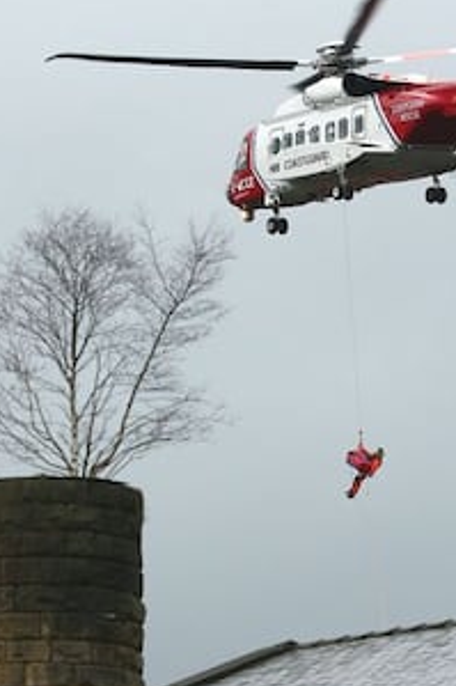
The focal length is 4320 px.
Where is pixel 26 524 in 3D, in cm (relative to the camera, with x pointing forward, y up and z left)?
(5813, -244, 271)

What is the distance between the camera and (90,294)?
7327 centimetres

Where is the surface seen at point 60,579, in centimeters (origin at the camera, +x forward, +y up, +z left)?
(5805, -317, 225)

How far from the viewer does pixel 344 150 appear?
66.0m

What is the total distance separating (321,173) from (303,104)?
1246 mm

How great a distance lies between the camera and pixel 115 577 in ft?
192

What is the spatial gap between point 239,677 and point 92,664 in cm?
263

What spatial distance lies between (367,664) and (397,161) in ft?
35.2

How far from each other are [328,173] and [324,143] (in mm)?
493

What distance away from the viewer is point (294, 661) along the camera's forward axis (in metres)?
59.5

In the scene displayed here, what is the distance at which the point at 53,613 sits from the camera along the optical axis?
57855 millimetres

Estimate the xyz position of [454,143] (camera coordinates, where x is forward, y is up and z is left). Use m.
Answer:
(65.18, 3.01, -3.43)

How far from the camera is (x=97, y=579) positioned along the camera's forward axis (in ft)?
191

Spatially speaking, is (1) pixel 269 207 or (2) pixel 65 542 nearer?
(2) pixel 65 542

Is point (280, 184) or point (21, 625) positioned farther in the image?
point (280, 184)

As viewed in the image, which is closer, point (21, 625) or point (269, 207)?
point (21, 625)

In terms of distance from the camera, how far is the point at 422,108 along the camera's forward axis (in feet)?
211

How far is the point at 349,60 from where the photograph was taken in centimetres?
6761

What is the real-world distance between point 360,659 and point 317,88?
12239 millimetres

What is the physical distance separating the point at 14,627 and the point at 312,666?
4.11m

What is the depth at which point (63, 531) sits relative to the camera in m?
58.2
